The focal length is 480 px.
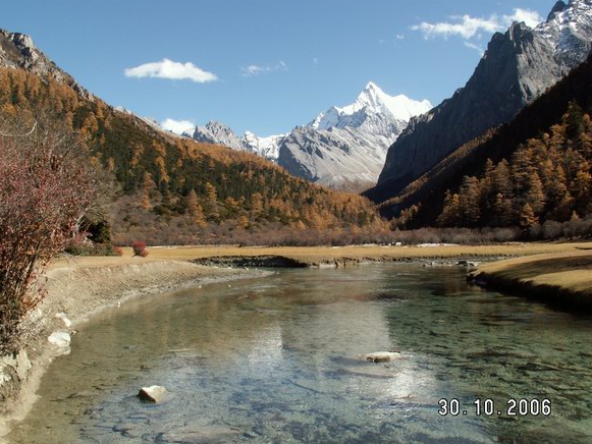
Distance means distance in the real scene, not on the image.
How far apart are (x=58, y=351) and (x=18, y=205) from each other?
9533 millimetres

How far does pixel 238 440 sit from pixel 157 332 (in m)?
15.0

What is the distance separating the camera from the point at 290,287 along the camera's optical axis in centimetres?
4951

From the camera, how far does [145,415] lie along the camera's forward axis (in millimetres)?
13131

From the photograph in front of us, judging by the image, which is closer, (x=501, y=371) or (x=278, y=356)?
(x=501, y=371)

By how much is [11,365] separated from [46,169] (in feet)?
19.9

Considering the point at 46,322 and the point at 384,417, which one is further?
the point at 46,322

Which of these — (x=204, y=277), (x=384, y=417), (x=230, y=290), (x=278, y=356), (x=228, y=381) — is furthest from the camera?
(x=204, y=277)

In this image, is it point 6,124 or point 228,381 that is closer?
point 228,381

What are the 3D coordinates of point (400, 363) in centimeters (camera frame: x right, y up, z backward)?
(400, -539, -1812)

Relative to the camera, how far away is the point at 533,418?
1239 cm

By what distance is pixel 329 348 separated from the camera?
20941 mm

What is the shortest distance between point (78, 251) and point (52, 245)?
147 feet

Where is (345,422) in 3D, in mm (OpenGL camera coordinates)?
(1312, -5264, -12473)

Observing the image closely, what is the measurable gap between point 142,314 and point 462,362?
2148cm

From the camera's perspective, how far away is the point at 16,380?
13.8m

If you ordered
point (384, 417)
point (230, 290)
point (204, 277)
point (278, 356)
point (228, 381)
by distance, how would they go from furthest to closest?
1. point (204, 277)
2. point (230, 290)
3. point (278, 356)
4. point (228, 381)
5. point (384, 417)

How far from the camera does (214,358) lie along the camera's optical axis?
64.1 feet

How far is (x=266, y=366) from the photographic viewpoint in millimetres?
18329

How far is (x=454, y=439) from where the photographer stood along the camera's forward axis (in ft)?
36.8

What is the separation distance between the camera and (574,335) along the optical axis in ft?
71.2

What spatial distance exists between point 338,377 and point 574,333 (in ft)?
42.0

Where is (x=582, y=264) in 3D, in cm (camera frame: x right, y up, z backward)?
(2480, -367, -4117)
